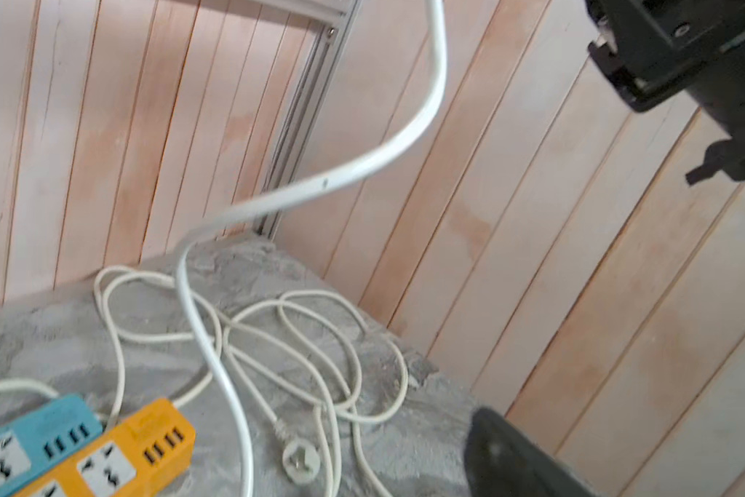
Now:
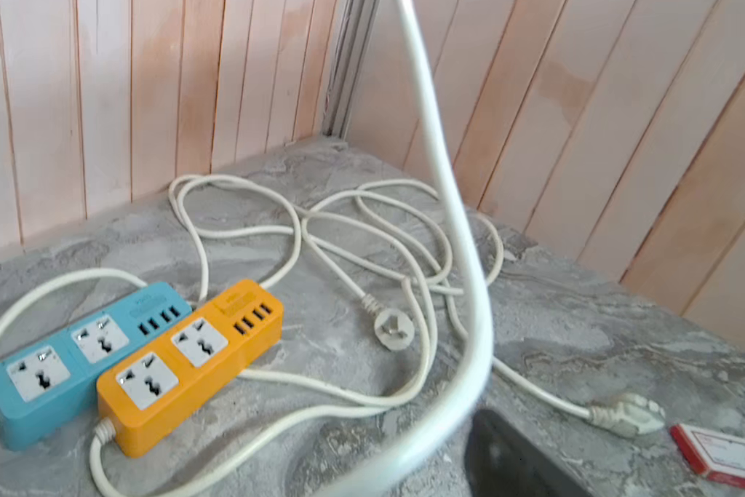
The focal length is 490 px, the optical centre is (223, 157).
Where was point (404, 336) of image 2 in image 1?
[310, 470]
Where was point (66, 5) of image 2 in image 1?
[16, 95]
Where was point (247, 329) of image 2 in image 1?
[157, 458]
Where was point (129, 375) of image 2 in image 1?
out of view
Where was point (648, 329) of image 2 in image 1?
hidden
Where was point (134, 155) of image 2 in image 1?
[62, 242]
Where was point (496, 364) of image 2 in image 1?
out of view
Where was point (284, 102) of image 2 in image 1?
[220, 199]
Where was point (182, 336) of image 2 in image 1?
[88, 463]
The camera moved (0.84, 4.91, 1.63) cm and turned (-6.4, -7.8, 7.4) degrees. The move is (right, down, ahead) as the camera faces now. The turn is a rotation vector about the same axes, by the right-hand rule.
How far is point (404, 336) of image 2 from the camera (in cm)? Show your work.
In image 1: (310, 470)
Lens distortion: small, but non-square pixels can throw off triangulation
Depth by eye ≈ 43.3 cm
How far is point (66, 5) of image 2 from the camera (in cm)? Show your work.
In image 1: (16, 95)
Lens distortion: small, but non-square pixels can throw off triangulation
Depth by eye ≈ 47.3 cm
